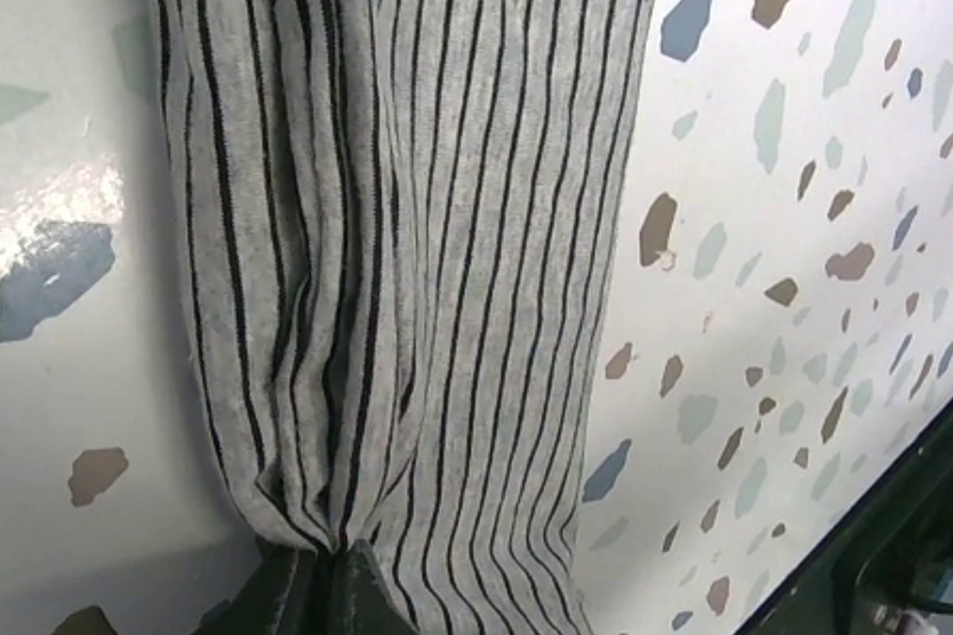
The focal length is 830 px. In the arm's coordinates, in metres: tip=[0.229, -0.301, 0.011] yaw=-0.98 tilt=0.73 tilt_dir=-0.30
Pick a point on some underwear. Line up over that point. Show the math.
Underwear: at (423, 218)
Going straight down, the gripper lands at: (306, 538)
Gap right in the picture ≈ 0.021 m
Gap up in the picture ≈ 0.056 m
Picture right, in the arm's axes = (cos(yaw), sin(yaw)) = (cos(-0.98), sin(-0.98)) = (0.557, -0.830)
Picture up, in the arm's axes = (-sin(yaw), cos(yaw)) = (0.830, 0.557)
Move = gap right * picture right + gap up * picture up = 0.021 * (0.557, -0.830) + 0.056 * (0.830, 0.557) = (0.058, 0.014) m
Target = tip + move = (0.229, -0.301) + (0.058, 0.014) = (0.287, -0.287) m
Distance to move = sqrt(0.058^2 + 0.014^2) = 0.060 m
Lined up before moving (within 0.02 m)? 0.060 >= 0.02, so no
